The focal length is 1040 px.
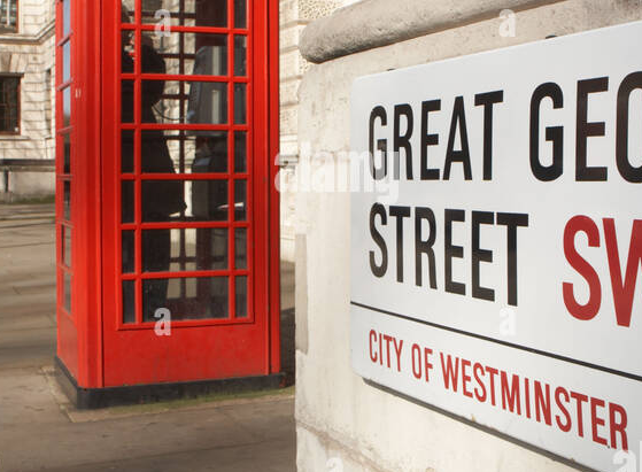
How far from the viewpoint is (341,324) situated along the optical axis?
2.44m

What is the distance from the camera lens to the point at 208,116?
20.2ft

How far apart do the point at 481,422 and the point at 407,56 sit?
0.77m

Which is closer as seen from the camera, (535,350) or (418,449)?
(535,350)

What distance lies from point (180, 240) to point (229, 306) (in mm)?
506

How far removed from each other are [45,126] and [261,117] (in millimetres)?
33244

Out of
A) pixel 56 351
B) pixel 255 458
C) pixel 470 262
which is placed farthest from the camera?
pixel 56 351

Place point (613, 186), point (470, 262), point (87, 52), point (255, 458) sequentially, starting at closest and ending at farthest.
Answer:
point (613, 186) < point (470, 262) < point (255, 458) < point (87, 52)

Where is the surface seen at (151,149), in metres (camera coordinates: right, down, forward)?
(-0.99, -0.50, 6.07)

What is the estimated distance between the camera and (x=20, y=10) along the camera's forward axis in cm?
3917

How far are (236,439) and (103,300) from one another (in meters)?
1.25

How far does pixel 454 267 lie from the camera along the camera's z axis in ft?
6.48

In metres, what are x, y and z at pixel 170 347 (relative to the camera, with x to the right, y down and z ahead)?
(-0.88, 0.66, 6.14)

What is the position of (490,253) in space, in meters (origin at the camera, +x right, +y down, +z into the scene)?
(0.31, 0.03, 1.86)

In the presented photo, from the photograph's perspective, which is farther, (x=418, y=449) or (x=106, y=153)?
(x=106, y=153)

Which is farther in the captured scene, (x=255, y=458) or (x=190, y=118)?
(x=190, y=118)

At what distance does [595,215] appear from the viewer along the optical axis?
1.60 metres

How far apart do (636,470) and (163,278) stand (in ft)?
15.8

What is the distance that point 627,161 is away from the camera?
154cm

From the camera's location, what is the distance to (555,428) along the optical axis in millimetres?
1707

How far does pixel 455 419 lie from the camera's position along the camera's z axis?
6.58ft

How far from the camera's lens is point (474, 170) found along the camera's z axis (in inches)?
74.9

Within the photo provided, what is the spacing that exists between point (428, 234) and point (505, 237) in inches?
10.2
